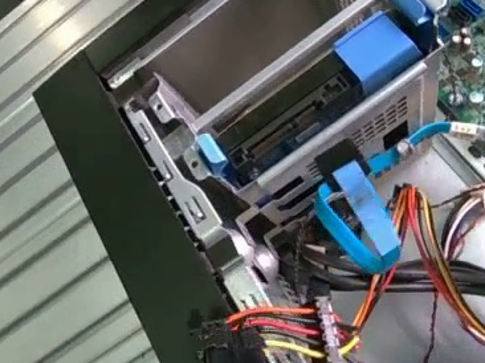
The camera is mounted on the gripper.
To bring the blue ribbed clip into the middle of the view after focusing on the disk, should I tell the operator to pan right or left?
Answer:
right
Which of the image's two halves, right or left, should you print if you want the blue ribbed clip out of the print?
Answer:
left
